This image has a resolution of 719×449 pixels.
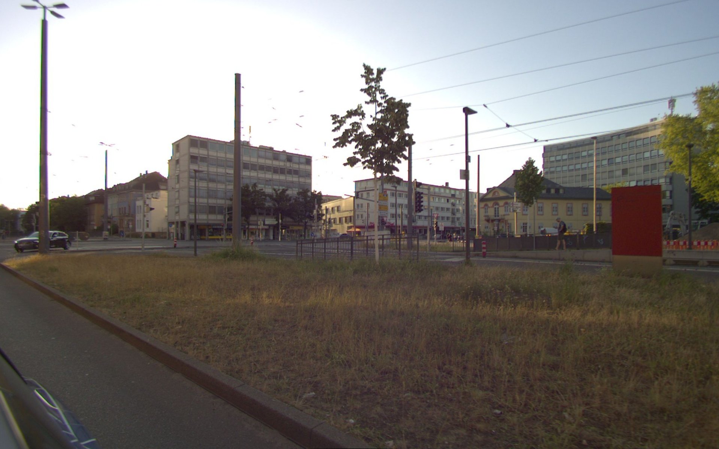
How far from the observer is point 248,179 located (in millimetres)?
79462

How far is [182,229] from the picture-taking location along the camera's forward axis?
255 feet

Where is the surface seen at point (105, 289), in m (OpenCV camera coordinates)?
(-5.94, 1.54, 8.95)

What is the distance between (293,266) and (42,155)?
61.9 ft

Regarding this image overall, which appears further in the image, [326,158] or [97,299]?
[326,158]

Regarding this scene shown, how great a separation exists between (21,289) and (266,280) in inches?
239

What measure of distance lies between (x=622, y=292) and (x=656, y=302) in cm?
81

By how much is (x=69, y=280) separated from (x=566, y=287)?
1195 centimetres

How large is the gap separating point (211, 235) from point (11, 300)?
6852cm

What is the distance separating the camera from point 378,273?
996 centimetres

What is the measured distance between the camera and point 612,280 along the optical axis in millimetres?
7860

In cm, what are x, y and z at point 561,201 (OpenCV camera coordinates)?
(4442, -454, 7979)

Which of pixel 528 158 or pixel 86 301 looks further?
pixel 528 158

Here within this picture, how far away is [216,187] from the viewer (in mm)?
74496

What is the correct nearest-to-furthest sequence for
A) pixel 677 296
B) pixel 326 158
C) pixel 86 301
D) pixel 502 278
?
pixel 677 296 → pixel 86 301 → pixel 502 278 → pixel 326 158

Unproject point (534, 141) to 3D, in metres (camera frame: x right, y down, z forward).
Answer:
(8.20, -3.63, 17.02)

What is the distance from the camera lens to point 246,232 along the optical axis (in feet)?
259

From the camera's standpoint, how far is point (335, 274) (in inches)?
408

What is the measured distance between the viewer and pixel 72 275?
37.5 feet

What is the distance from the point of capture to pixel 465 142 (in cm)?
1089

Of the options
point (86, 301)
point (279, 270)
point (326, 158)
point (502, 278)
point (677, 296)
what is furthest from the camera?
point (326, 158)

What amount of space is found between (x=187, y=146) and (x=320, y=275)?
70.2 metres
